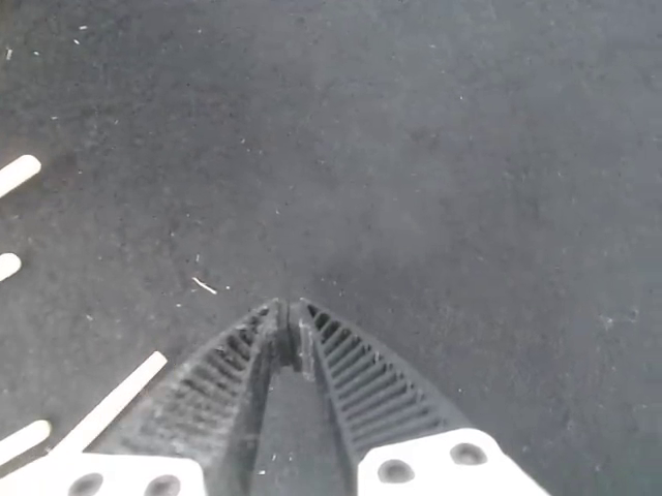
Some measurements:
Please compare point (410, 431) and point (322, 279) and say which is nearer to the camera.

Point (410, 431)

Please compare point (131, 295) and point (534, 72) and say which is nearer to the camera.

Point (131, 295)

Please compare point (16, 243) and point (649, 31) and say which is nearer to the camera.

Point (16, 243)

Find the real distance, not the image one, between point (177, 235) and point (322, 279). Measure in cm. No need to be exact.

About 5 centimetres

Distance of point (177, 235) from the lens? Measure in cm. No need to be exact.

About 15 centimetres

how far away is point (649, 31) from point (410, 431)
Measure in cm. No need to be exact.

About 19 centimetres

